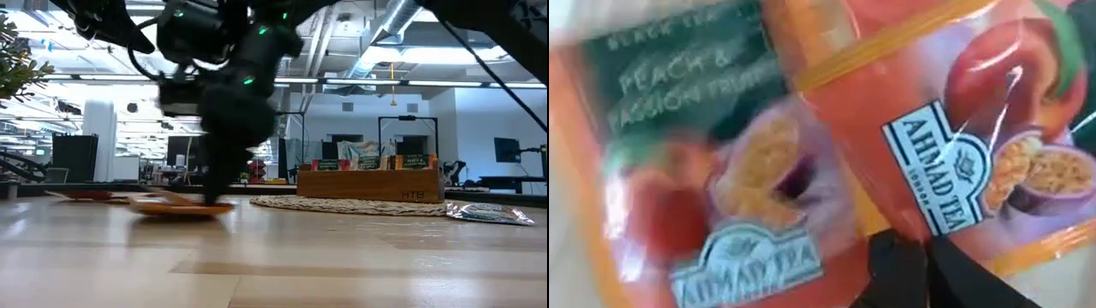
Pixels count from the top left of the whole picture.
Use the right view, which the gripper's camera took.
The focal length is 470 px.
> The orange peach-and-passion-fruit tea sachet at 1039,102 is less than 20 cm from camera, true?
Yes
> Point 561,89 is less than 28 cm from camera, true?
Yes
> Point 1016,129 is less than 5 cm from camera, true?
No
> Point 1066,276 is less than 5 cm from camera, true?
No
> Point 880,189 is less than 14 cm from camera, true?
Yes
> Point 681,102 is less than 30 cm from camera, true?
Yes
